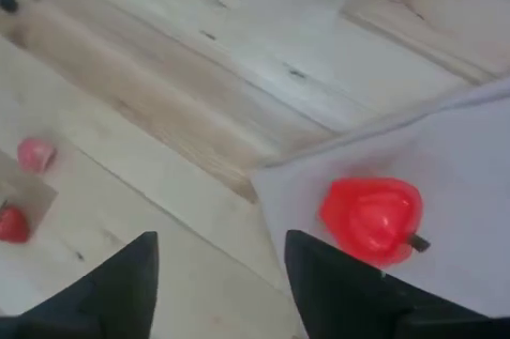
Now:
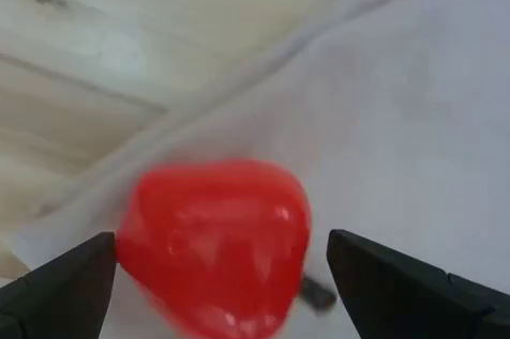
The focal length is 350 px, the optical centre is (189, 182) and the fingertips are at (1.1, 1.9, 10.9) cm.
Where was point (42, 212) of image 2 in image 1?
[265, 167]
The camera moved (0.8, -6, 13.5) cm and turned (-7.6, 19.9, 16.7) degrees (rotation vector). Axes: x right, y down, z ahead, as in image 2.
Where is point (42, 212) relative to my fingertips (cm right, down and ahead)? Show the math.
Same point in image 1: (265, 167)
Lens distortion: small
With the camera's turn undone = (265, 167) rotated by (7.6, -19.9, -16.7) degrees = (129, 117)
Disparity in y = 117 − 212 = -95 px
Pixels from centre = 117 − 182 = -65 px
Depth = (focal length × move down − pixels from centre × move ahead) / disparity = (350 × (-6) − (-65) × 13.5) / (-95) = (-2100 − (-877.5)) / (-95) = -1222.5 / (-95) = 12.9 cm
Right of the camera = (x − centre x) × depth / focal length = (42 − 189) × 12.9 / 350 = -5.4 cm
Down from the camera = (y − centre y) × depth / focal length = (212 − 182) × 12.9 / 350 = 1.1 cm
From the fingertips = (right, down, depth) − fingertips = (-5.4, 1.1, 12.9) − (1.1, 1.9, 10.9) = (-6.5, -0.8, 2.0) cm
Between the fingers? no
